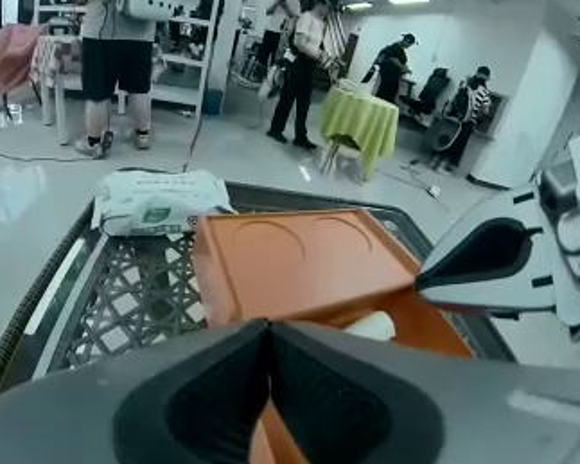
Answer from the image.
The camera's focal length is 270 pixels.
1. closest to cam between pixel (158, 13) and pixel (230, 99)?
Pixel (158, 13), it seems.
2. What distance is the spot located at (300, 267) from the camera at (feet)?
The depth is 0.9 ft.
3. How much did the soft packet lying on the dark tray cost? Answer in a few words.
Can't tell from the photo
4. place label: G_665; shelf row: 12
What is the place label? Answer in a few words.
G_665
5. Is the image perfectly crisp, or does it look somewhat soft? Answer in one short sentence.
The image looks somewhat soft and blurry.
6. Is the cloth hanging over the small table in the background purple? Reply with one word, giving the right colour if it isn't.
Green
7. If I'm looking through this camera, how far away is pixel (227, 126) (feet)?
Around 8.5 ft.
